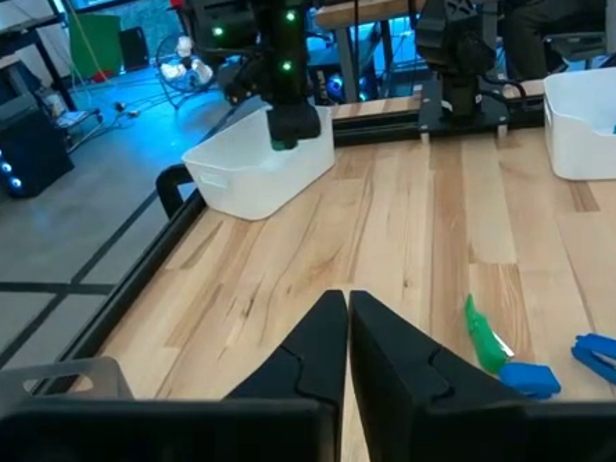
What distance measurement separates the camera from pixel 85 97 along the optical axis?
4.699m

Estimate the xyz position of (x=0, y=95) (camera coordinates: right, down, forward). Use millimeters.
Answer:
(-2340, -1035, 3380)

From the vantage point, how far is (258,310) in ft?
1.482

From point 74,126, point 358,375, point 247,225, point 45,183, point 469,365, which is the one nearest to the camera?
point 469,365

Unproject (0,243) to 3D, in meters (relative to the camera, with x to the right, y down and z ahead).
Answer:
(-1.845, 0.075, 2.669)

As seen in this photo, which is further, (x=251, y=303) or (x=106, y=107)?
(x=106, y=107)

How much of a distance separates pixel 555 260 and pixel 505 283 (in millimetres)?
57

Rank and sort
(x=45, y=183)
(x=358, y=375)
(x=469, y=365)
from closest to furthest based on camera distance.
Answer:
1. (x=469, y=365)
2. (x=358, y=375)
3. (x=45, y=183)

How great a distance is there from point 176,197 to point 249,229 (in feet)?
0.600

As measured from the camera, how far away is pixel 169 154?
3262 millimetres

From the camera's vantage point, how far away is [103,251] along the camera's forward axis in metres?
2.328

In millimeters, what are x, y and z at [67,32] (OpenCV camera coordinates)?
(-2441, -2011, 4507)

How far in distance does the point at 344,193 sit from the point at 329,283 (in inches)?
6.95

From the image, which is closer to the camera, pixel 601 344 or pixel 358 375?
pixel 358 375

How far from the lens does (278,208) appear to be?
60.4cm

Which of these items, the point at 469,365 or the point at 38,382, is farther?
the point at 38,382

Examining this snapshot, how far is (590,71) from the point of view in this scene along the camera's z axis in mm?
550

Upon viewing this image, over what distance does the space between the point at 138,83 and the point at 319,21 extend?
3.675m

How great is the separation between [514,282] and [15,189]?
3564 mm

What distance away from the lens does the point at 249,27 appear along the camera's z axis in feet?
1.604

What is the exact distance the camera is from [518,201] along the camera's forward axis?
0.504 metres

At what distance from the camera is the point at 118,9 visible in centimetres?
469.9

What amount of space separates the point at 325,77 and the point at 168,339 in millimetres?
2427
